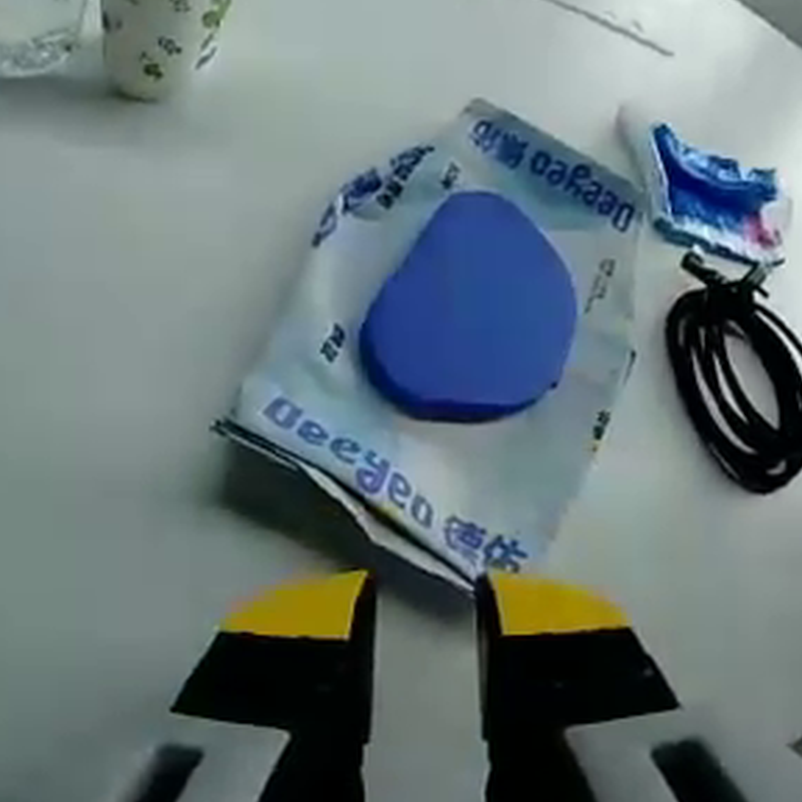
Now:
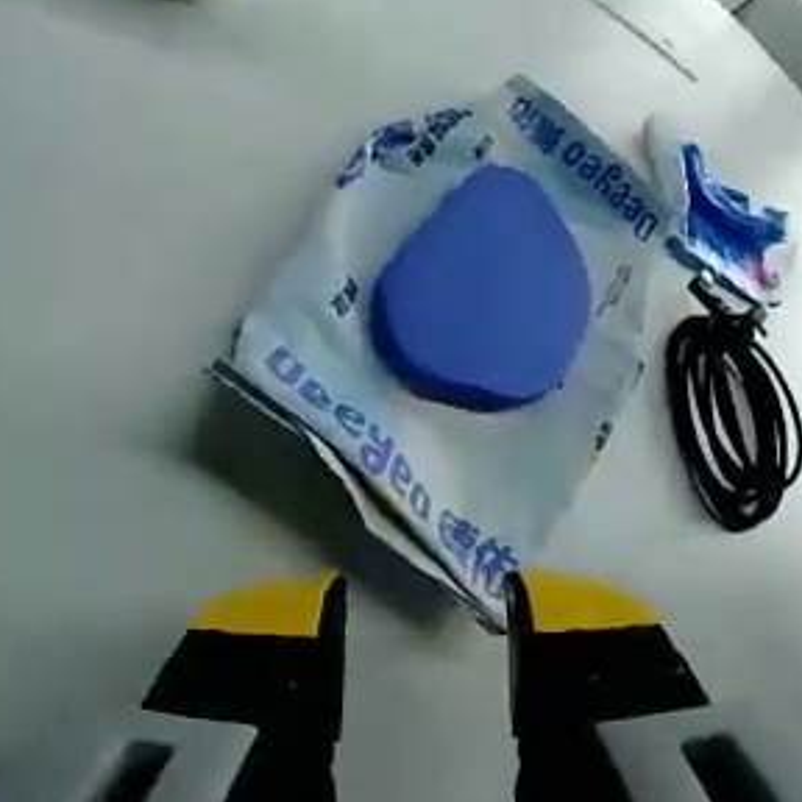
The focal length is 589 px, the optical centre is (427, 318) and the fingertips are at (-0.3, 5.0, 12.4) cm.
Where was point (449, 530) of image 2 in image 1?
[455, 534]
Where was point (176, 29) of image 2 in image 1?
[142, 128]
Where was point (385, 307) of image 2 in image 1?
[373, 345]
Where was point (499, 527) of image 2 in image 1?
[507, 524]
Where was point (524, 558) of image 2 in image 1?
[533, 549]
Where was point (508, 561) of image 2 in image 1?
[516, 554]
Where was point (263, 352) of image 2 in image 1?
[262, 403]
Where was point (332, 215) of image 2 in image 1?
[313, 272]
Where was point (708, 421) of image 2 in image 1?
[717, 391]
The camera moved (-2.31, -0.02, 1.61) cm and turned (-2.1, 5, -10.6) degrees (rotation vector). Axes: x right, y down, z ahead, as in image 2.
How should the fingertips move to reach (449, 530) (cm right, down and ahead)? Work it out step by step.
Same point in image 1: (455, 534)
Lens distortion: small
With the camera's turn undone = (455, 534) rotated by (2.1, -5, 10.6) degrees = (366, 507)
Parallax in x = 366 - 449 = -83 px
Pixels from centre = 366 - 427 = -61 px
Depth = (focal length · move right - pixels from centre · move ahead) / parallax = (589 · (-2.31) - (-61) · 1.61) / (-83) = (-1360.59 - (-98.21)) / (-83) = -1262.38 / (-83) = 15.2 cm
Right of the camera ≈ 0.6 cm
Down from the camera ≈ 5.7 cm
Offset = (right, down, depth) - fingertips = (0.6, 5.7, 15.2) - (-0.3, 5.0, 12.4) = (0.9, 0.7, 2.8) cm
If I closed now, would that point be between the fingertips? no
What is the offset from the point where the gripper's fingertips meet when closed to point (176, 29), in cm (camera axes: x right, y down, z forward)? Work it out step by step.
Same point in image 1: (142, 128)
Lens distortion: too large to triangulate
Estimated depth ≈ 18.6 cm
Right of the camera ≈ -9.3 cm
Down from the camera ≈ -10.8 cm
Offset = (right, down, depth) - fingertips = (-9.3, -10.8, 18.6) - (-0.3, 5.0, 12.4) = (-9.0, -15.8, 6.2) cm
If I closed now, would that point be between the fingertips? no
